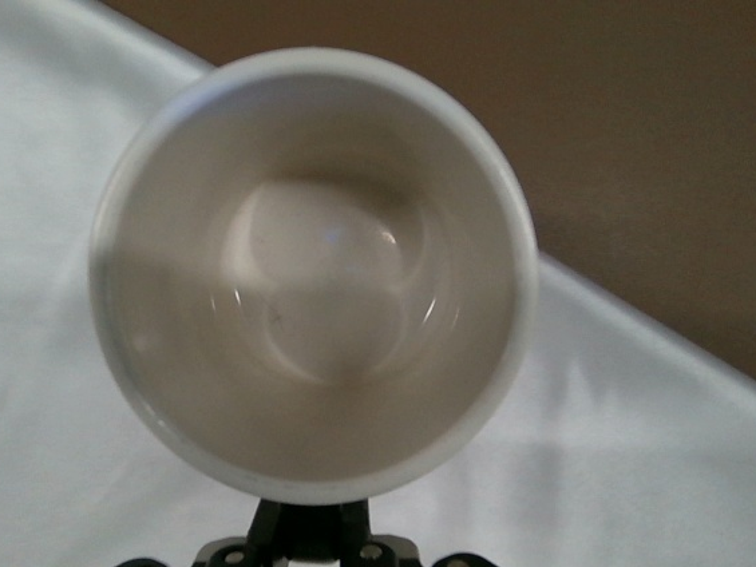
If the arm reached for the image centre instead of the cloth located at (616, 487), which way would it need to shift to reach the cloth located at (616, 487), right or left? right
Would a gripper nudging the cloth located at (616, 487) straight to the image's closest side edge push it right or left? right
